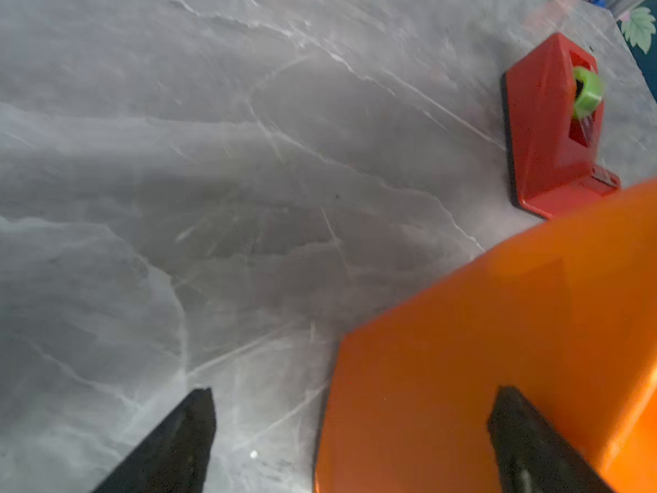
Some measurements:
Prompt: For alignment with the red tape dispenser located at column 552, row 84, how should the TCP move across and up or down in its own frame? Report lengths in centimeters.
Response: right: 18.3 centimeters / up: 2.6 centimeters

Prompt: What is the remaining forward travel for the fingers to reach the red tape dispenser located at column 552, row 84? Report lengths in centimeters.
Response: approx. 28.1 centimeters

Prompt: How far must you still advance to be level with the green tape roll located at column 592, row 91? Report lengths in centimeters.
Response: approx. 26.2 centimeters

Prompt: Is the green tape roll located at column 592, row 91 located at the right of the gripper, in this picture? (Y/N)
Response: Y

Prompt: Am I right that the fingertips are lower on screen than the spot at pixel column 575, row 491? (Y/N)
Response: N

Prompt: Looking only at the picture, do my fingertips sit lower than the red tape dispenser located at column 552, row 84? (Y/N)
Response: Y

